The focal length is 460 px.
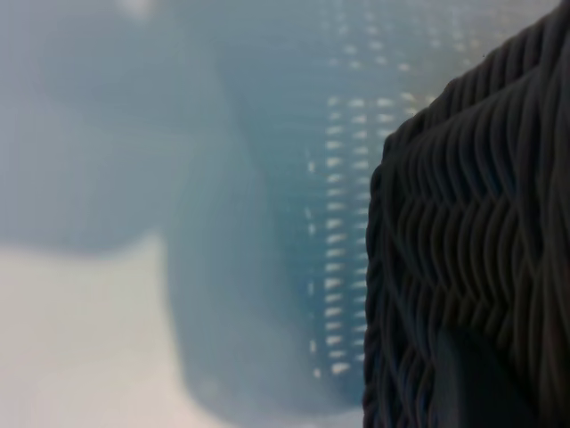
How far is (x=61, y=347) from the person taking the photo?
0.161m

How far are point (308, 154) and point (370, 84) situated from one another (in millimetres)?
44

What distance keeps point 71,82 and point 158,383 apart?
113 millimetres

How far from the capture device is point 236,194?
0.603ft

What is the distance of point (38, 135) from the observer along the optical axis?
6.18 inches

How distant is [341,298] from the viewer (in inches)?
7.94

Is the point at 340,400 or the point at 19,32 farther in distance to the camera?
the point at 340,400

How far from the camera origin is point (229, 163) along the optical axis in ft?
0.598

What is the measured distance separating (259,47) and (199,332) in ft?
0.376

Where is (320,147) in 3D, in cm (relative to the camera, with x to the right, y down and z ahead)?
(1.2, -2.3, 19.6)

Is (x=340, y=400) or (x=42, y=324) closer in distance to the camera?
(x=42, y=324)

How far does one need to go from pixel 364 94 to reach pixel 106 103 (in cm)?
10.6

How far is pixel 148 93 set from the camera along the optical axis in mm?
170

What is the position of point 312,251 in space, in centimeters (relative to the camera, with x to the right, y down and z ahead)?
(0.9, 2.1, 19.6)

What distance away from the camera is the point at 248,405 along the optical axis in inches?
7.37

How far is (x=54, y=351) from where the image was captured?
0.160 m

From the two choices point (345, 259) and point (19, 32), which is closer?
point (19, 32)

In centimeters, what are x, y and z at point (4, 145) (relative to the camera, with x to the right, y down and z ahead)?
(-9.5, -1.9, 15.3)

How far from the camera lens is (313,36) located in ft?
0.636

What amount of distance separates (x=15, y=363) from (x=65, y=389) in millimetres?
19

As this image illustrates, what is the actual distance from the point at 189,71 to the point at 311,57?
2.04 inches
